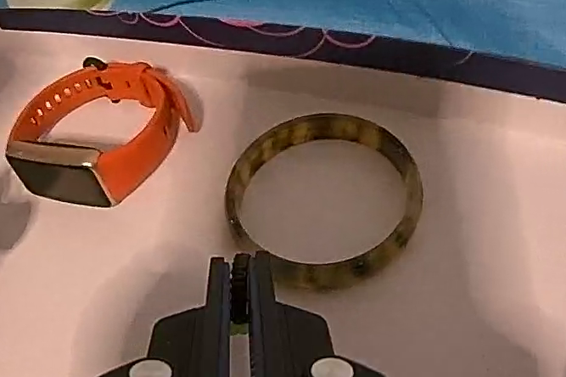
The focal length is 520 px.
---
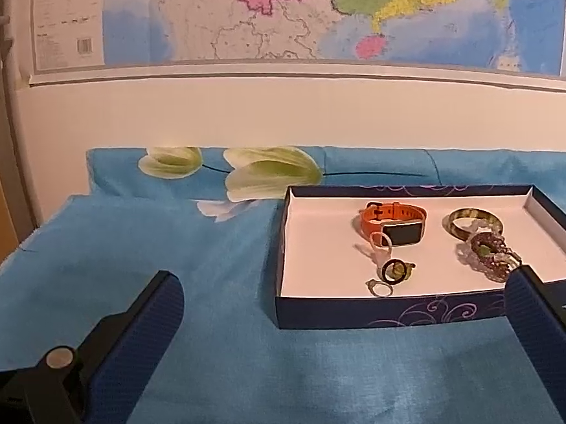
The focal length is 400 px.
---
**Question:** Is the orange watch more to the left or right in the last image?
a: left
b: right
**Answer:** b

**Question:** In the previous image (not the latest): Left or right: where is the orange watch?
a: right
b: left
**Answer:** b

